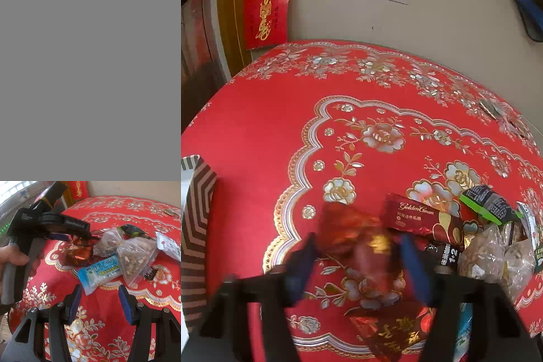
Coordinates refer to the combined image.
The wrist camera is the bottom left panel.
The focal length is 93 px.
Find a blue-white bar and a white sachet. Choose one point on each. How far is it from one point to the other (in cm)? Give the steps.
Blue-white bar: pixel (101, 270), depth ≈ 15.1 cm
White sachet: pixel (168, 246), depth ≈ 13.6 cm
Gap across the image ≈ 13.6 cm
Depth gap = 15.1 - 13.6 = 1.5 cm
Distance = √(gap across the image² + depth gap²) = √(13.6² + 1.5²) = 13.7 cm
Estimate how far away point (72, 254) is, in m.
0.173
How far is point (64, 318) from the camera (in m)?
0.063
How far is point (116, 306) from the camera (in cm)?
13.3
